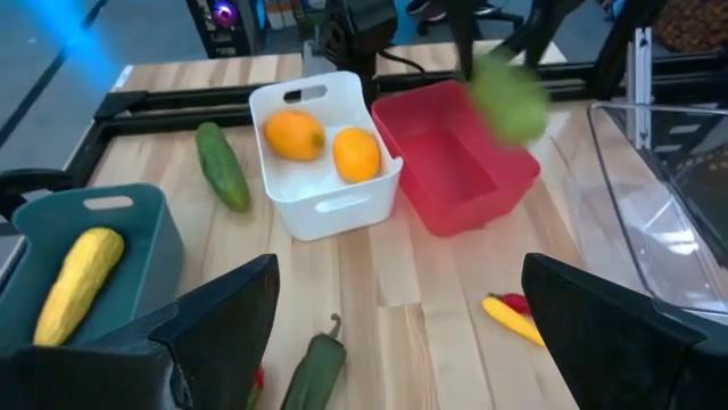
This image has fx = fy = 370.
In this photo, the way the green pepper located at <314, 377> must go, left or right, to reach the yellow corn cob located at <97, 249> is left.
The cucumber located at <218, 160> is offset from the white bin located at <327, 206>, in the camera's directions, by 0.14 m left, 0.06 m up and 0.08 m forward.
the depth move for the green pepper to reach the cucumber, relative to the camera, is farther
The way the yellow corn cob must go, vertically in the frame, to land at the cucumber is up.
